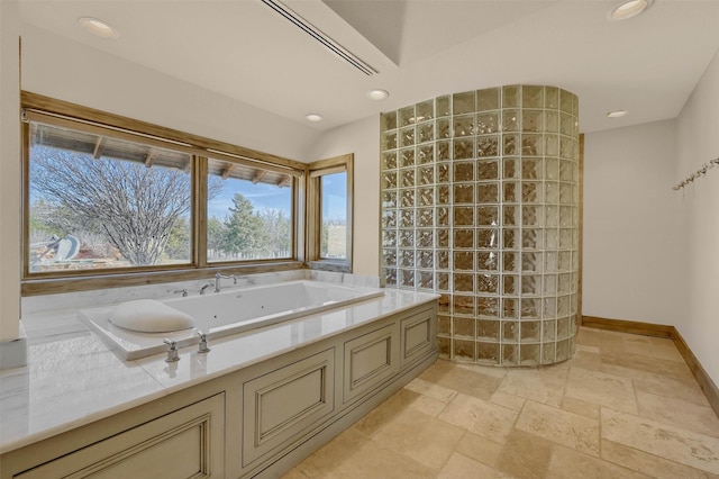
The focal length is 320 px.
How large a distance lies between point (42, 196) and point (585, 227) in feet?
16.6

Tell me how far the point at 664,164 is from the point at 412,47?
3.14m

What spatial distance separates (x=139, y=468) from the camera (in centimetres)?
102

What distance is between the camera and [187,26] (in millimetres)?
1812

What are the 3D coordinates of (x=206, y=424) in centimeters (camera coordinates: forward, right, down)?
(117, -57, 68)

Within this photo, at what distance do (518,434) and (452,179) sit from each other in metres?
1.89

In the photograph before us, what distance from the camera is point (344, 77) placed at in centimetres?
240

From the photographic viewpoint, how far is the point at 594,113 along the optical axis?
10.2 ft

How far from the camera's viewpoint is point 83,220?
2291 mm

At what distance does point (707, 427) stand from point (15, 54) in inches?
148

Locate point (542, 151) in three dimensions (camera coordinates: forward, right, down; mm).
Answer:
(2588, 1491, -720)

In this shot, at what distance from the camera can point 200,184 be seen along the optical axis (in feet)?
9.43

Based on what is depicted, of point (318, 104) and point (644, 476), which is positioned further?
point (318, 104)

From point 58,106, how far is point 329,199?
237 cm

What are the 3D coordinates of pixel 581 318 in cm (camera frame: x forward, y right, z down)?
(377, 264, 94)

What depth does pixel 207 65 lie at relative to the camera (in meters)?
2.22

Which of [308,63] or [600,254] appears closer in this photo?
[308,63]

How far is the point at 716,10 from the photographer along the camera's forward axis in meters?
1.67

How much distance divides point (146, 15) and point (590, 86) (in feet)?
10.2

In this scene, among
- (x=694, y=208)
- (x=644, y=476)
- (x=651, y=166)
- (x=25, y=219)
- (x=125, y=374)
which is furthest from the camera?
(x=651, y=166)

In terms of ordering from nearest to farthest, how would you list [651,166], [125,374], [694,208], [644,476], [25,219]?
[125,374]
[644,476]
[25,219]
[694,208]
[651,166]

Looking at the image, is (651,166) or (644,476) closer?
(644,476)

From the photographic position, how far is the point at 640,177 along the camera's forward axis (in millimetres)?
3434
